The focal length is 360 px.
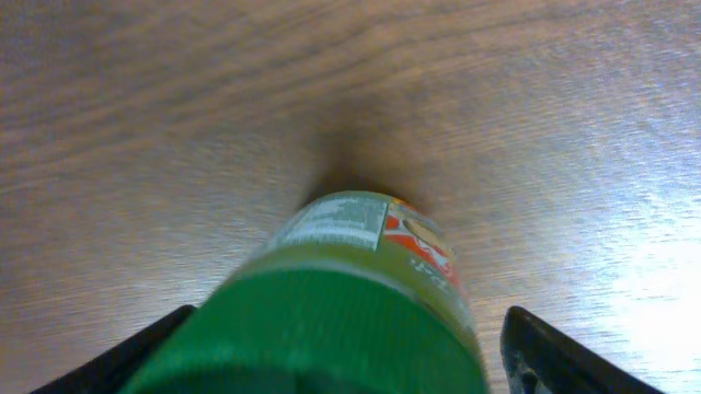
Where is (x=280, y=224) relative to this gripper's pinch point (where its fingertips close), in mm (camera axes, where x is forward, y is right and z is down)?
(40, -25, -24)

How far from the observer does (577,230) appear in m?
0.12

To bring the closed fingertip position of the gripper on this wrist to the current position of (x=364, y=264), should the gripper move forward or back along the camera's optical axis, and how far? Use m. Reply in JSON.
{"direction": "back", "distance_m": 0.026}

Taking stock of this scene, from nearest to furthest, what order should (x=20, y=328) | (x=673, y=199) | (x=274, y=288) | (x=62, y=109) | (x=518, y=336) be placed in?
(x=274, y=288) < (x=518, y=336) < (x=673, y=199) < (x=62, y=109) < (x=20, y=328)

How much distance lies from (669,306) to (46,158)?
0.24m

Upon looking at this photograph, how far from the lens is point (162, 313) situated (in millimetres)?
157

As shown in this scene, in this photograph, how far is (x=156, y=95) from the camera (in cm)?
13.1

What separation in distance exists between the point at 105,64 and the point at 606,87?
0.556 ft

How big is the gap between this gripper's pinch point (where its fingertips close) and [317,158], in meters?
0.06

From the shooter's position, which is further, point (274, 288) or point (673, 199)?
point (673, 199)

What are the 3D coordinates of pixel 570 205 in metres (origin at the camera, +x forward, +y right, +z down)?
(0.114, 0.072, 0.003)

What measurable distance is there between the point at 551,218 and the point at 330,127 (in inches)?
3.12

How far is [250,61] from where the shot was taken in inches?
4.77

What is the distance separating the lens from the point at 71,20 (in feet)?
0.42

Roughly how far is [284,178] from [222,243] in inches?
1.51

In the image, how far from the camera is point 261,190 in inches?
5.22

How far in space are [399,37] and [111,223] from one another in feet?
0.45

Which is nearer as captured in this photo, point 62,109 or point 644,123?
point 644,123

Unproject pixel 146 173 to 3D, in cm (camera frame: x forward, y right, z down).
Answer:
(14.0, -7.9, -0.9)

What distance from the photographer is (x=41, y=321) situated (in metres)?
0.17

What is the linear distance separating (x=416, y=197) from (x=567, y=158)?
4.8 cm

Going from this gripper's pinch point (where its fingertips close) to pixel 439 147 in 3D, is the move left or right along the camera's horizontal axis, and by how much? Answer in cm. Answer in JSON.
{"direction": "right", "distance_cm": 3.0}

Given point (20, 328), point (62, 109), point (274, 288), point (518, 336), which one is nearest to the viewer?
point (274, 288)

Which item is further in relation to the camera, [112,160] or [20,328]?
[20,328]

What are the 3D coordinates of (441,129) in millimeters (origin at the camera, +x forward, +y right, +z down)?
(115, 31, -21)

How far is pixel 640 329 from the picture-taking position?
12.0 centimetres

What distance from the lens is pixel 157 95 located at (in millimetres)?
131
